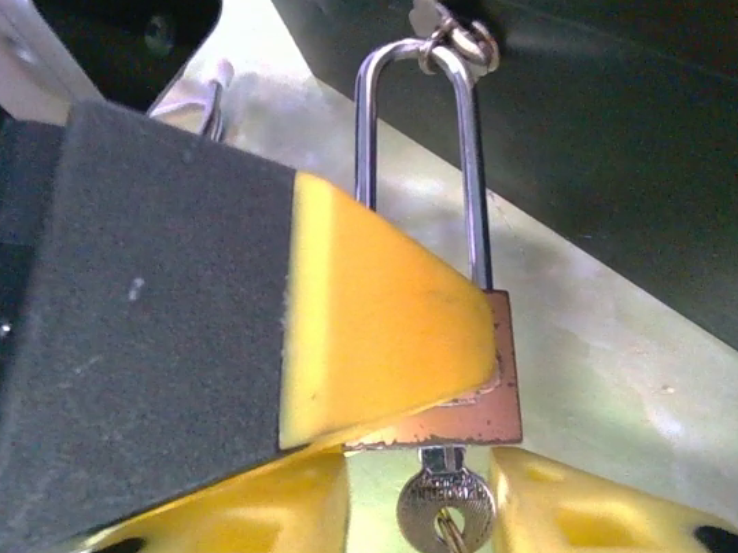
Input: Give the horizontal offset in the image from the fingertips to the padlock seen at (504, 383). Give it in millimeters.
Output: right by 13 mm
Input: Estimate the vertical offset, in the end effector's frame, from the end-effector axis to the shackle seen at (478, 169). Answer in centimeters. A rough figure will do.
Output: up by 5 cm
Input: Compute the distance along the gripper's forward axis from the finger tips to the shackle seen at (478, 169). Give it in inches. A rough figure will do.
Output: about 1 in
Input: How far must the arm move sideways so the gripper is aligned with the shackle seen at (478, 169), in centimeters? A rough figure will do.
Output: right by 1 cm
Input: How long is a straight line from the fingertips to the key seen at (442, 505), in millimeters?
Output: about 7 mm
